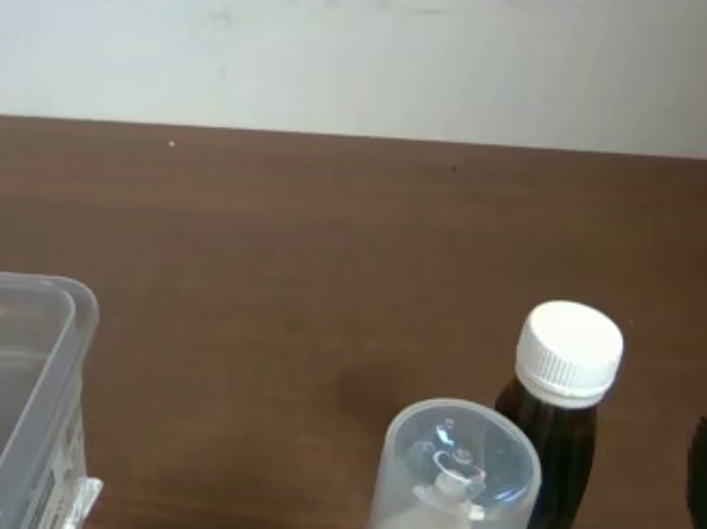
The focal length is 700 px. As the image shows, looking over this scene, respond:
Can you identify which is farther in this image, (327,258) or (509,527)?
(327,258)

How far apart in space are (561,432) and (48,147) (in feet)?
1.567

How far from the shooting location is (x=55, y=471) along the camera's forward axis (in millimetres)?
222

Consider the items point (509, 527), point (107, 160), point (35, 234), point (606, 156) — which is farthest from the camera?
point (606, 156)

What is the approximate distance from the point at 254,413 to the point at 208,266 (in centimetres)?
12.7

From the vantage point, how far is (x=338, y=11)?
568 millimetres

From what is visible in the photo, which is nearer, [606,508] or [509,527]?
[509,527]

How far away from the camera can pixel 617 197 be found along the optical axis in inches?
22.47

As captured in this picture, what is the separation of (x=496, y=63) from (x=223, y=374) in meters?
0.380

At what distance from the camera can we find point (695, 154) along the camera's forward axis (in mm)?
651

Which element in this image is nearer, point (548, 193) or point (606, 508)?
point (606, 508)

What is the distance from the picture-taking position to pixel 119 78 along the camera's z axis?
0.591 metres

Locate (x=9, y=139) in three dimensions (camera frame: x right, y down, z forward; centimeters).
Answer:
(-29.0, -10.5, 56.2)

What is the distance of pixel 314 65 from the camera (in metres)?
0.593

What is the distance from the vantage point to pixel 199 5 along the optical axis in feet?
1.836

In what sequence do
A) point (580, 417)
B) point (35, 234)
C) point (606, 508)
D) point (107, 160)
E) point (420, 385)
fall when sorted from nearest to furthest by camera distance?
1. point (580, 417)
2. point (606, 508)
3. point (420, 385)
4. point (35, 234)
5. point (107, 160)

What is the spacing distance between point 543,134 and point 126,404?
1.475 feet

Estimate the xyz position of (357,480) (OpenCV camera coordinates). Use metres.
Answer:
(0.001, 0.093, 0.312)

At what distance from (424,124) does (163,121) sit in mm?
235

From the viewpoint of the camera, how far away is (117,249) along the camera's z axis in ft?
1.448

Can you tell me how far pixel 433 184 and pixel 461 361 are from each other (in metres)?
0.210

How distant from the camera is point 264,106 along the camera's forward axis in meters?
0.611

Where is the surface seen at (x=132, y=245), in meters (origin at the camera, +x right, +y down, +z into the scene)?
(-0.144, -0.013, 0.448)
